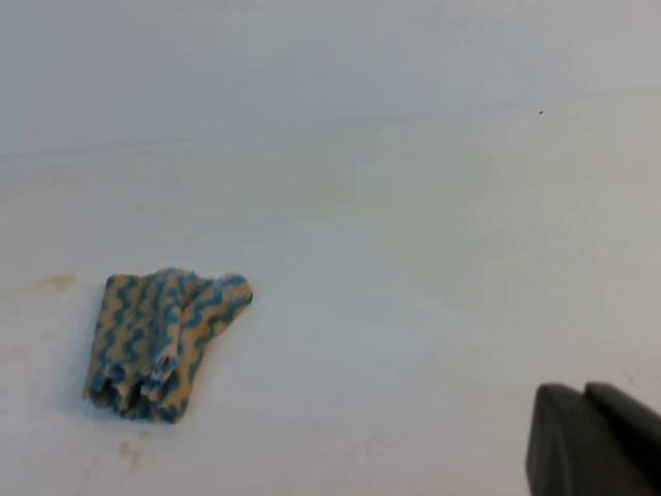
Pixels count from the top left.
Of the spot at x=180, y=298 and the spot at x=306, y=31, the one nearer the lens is the spot at x=180, y=298.
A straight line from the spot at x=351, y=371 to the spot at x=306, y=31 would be 22.1 centimeters long.
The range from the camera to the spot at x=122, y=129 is 39.5 centimeters.
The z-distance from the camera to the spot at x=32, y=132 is 39.2 centimeters.
